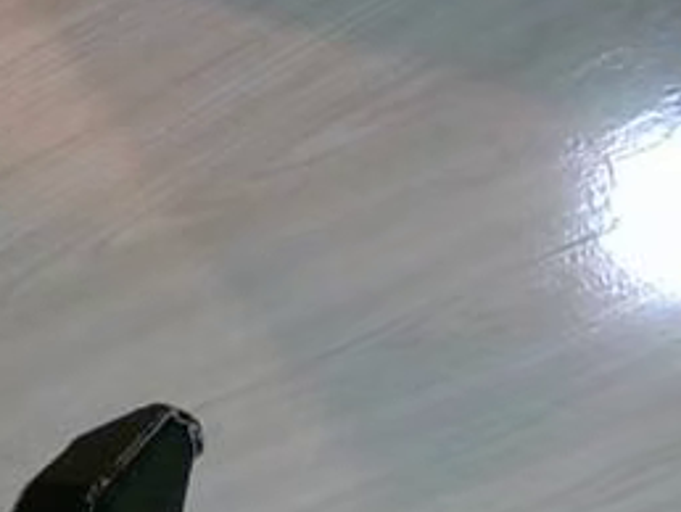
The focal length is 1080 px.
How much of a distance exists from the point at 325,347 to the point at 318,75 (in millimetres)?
164

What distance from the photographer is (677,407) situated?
627 mm

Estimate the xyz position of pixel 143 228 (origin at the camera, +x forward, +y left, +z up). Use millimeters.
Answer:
(656, 115, 16)

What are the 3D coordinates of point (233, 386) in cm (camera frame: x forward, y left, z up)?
(68.0, 6.6, -8.2)

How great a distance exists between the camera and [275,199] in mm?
634

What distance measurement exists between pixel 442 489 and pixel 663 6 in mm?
320

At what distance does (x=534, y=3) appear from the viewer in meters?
0.572

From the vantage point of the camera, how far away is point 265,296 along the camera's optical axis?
656 mm

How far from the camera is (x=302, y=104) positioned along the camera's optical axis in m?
0.613

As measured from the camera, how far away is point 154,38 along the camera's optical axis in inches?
24.21

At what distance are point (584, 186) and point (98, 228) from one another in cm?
28.7

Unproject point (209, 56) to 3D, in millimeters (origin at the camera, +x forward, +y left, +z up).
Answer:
(613, 71, 109)

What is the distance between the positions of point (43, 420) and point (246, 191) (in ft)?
0.709

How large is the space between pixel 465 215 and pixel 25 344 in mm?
293

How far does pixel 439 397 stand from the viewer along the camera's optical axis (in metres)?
0.656

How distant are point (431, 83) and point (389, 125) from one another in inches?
1.32

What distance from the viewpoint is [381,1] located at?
58.7 cm

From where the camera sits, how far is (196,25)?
608 millimetres
